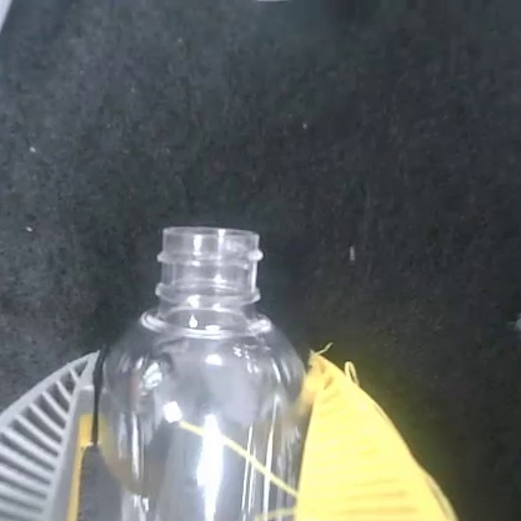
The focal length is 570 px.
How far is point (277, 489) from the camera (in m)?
0.104
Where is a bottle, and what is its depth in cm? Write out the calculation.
Position in the image: (199, 394)
Endpoints: (97, 413), (299, 414)
Size in pixels = sqrt((299 - 97)**2 + (414 - 413)**2) = 202 px
Physical size ~ 3.9 cm
Distance from the camera = focal length * physical size / size in pixels = 570 * 3.9 / 202 = 11.0 cm
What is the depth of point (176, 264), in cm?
10.9
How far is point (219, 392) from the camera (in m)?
0.102
